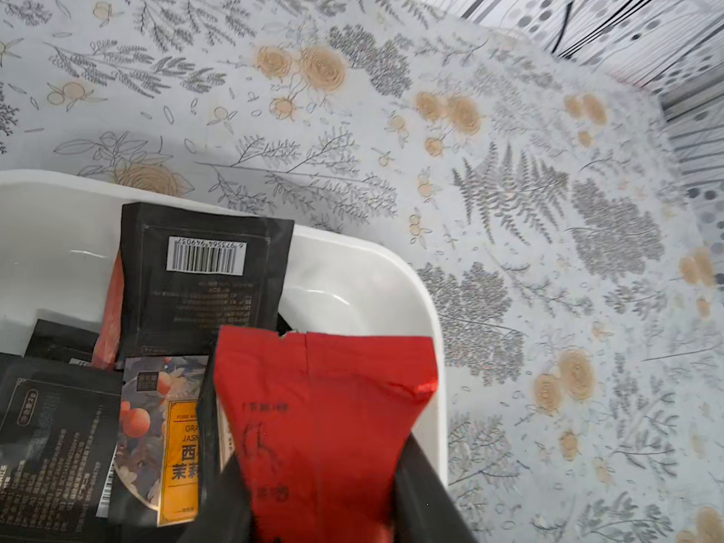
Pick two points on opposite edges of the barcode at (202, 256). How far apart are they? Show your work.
Physical size ≈ 3.5 cm
Endpoints: (168, 253), (244, 260)
Size in pixels = √((244 - 168)² + (260 - 253)²) = 76 px
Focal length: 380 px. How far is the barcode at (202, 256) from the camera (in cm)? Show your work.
Distance from the camera = focal length · physical size / size in pixels = 380 · 3.5 / 76 = 17.5 cm
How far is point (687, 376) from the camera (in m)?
0.383
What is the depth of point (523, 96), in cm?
40.8
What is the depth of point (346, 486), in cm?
7.2
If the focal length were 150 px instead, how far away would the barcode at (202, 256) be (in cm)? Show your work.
Distance from the camera = focal length · physical size / size in pixels = 150 · 3.5 / 76 = 6.9 cm
